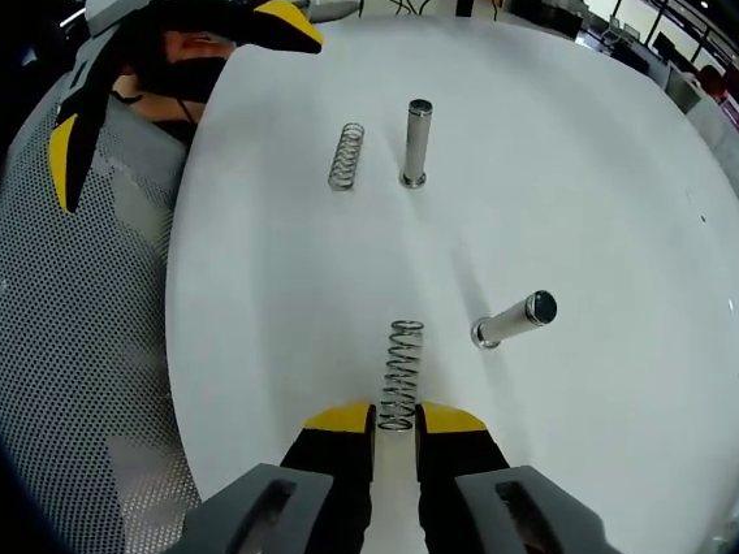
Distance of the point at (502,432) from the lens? Approximately 4.3 in.
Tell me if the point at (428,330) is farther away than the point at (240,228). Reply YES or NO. NO.
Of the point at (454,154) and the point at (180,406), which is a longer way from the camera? The point at (454,154).
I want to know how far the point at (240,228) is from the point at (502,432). Approximately 7.6 in.
